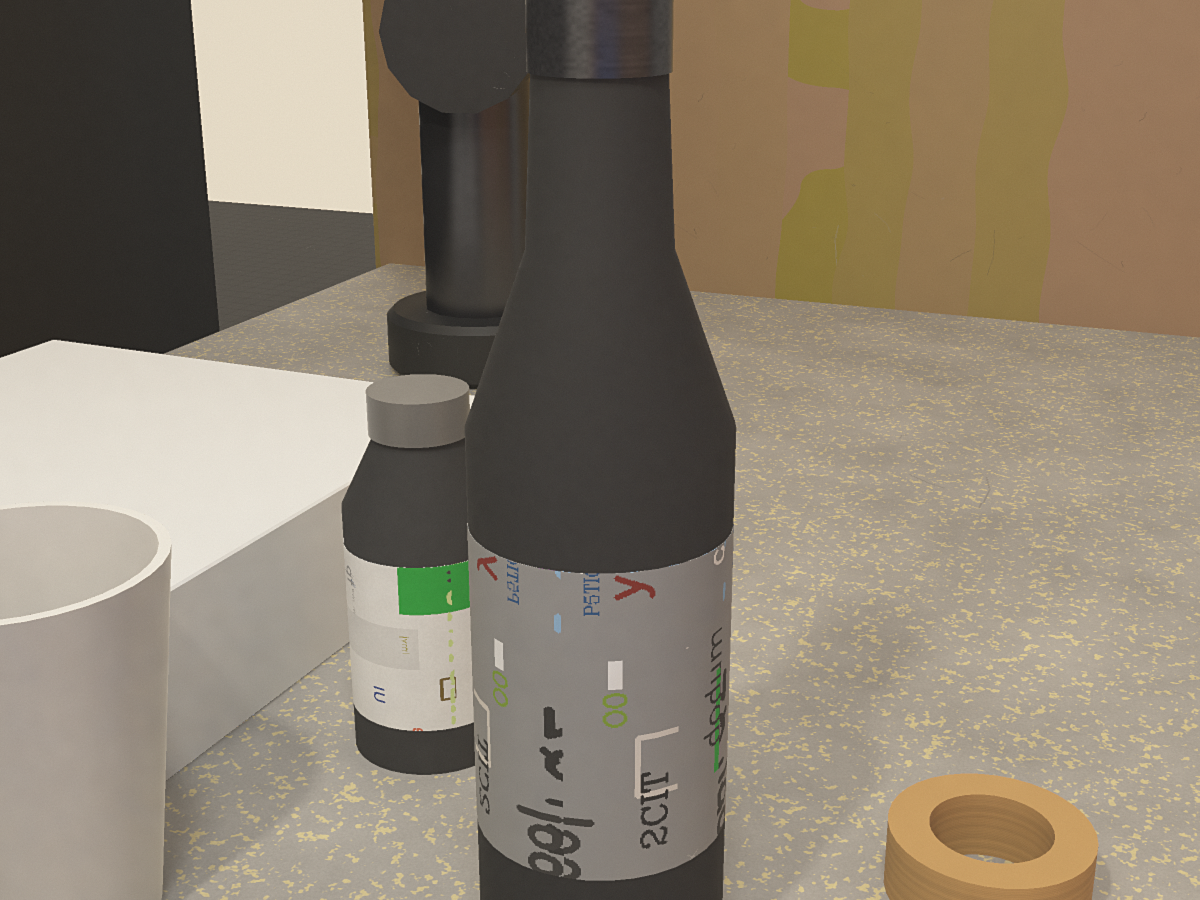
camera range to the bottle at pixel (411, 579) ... 43.9 cm
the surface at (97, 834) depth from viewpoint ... 36.6 cm
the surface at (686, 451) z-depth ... 31.6 cm
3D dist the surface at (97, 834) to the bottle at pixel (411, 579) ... 11.3 cm
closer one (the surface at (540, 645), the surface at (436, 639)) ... The surface at (540, 645)
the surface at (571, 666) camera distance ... 32.6 cm
